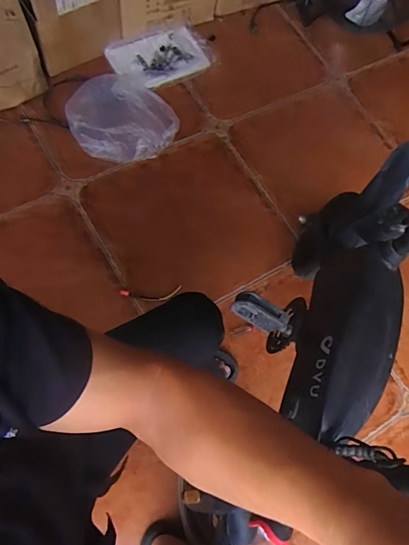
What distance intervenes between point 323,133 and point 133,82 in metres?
0.580

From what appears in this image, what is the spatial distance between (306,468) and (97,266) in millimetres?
905

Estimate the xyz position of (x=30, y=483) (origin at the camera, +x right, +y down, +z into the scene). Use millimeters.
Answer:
(-124, 151, 286)

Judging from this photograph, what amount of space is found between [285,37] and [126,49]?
0.565 m

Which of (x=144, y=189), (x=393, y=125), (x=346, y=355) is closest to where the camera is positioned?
(x=346, y=355)

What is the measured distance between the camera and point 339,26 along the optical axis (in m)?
1.559

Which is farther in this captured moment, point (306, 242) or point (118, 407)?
point (306, 242)

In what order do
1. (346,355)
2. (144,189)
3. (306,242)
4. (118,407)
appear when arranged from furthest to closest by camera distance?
(144,189), (306,242), (346,355), (118,407)

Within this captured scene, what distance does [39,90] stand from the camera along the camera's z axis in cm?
121.4

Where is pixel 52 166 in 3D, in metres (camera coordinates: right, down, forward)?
(-0.414, -0.284, 1.167)

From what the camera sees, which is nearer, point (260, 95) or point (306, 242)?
point (306, 242)

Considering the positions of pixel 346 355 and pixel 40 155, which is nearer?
pixel 346 355

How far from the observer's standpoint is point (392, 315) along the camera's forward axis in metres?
0.628

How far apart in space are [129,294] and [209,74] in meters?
0.837

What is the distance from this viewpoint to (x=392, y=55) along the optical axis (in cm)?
157.6

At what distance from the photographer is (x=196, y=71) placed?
140.4 cm

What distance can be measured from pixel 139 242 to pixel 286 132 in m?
0.561

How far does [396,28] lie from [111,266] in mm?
1308

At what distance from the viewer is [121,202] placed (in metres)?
1.120

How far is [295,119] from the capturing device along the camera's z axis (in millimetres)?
1275

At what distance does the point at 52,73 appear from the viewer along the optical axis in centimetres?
123.3

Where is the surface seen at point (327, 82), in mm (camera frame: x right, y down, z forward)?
(430, -653, 1476)

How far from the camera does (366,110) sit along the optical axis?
4.781 ft
